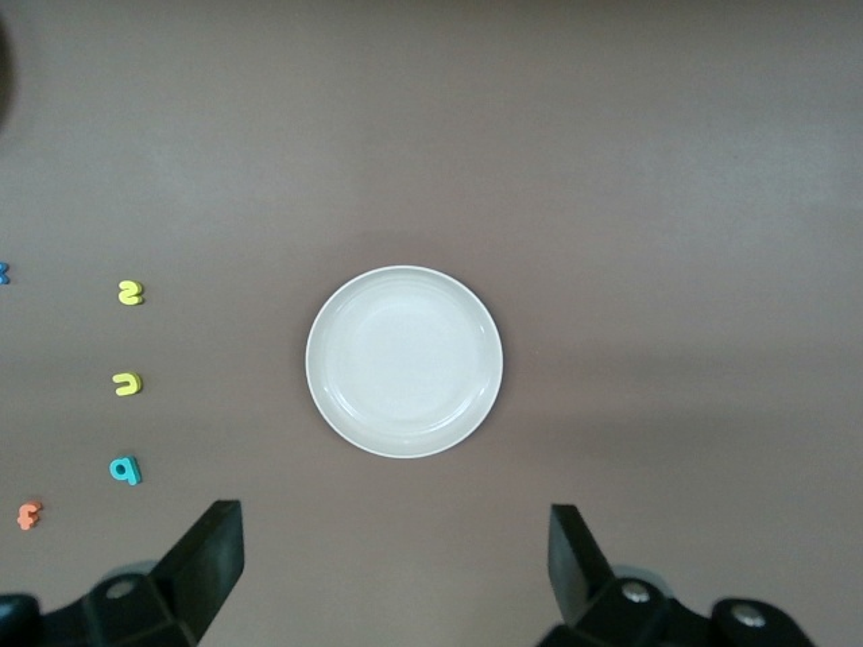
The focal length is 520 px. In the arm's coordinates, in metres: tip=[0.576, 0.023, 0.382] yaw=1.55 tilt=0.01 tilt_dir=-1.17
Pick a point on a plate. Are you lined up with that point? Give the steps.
Plate: at (402, 351)
Where the gripper would land: (425, 338)
Gap right in the image ~ -0.024 m
Gap up in the image ~ -0.012 m
Image right, in the arm's axes = (cos(yaw), sin(yaw)) = (cos(1.55), sin(1.55)) = (0.021, 1.000)
Image up, in the arm's axes = (-sin(yaw), cos(yaw)) = (-1.000, 0.021)
Move = gap right * image right + gap up * image up = -0.024 * (0.021, 1.000) + (-0.012) * (-1.000, 0.021) = (0.011, -0.024) m
Target = tip + move = (0.576, 0.023) + (0.011, -0.024) = (0.587, -0.001) m
Length of the move = sqrt(0.011**2 + (-0.024)**2) = 0.026 m
Lined up (within 0.02 m)? 0.026 >= 0.02, so no
